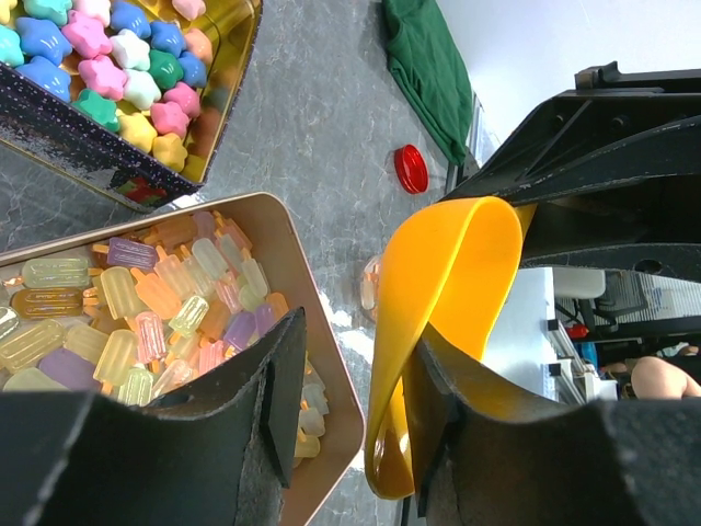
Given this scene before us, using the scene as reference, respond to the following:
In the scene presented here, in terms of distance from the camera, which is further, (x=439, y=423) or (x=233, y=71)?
(x=233, y=71)

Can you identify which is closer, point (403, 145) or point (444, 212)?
point (444, 212)

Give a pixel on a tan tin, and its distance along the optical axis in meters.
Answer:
(318, 329), 0.288 meters

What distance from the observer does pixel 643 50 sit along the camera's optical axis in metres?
0.76

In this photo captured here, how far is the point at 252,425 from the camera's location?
7.3cm

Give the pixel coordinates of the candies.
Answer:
(142, 318)

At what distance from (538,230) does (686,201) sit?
0.188 ft

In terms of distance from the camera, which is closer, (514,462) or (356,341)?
(514,462)

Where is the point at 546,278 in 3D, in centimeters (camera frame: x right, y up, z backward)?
(48.6, -3.7, -110.1)

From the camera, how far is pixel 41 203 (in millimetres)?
212

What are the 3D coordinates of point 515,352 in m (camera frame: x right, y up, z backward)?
(0.288, -0.160, -0.778)

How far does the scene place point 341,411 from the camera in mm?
302

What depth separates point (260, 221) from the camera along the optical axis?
0.28 m

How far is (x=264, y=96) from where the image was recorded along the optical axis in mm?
362

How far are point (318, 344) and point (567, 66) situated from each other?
0.80 meters

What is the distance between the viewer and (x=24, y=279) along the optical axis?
0.20 meters

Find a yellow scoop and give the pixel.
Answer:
(438,296)

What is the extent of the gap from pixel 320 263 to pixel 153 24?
21.1 centimetres

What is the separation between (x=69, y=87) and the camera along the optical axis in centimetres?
22.8

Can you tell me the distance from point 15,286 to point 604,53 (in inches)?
36.51
